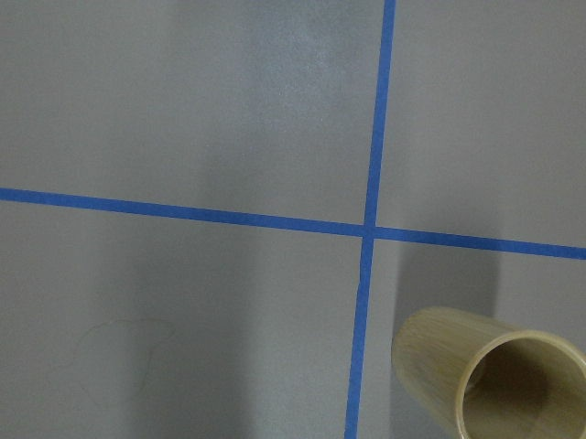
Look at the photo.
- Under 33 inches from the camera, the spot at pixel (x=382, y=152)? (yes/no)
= yes
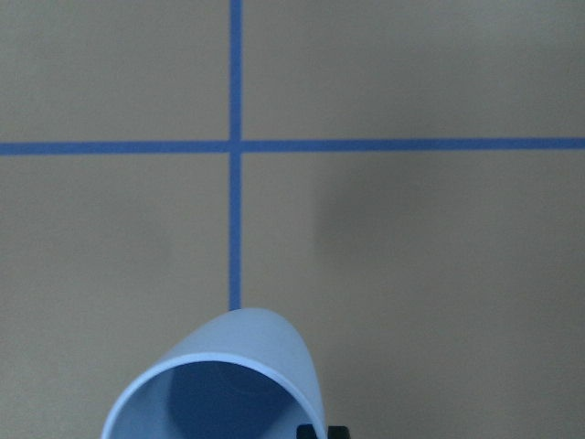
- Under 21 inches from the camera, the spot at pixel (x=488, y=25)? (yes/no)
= yes
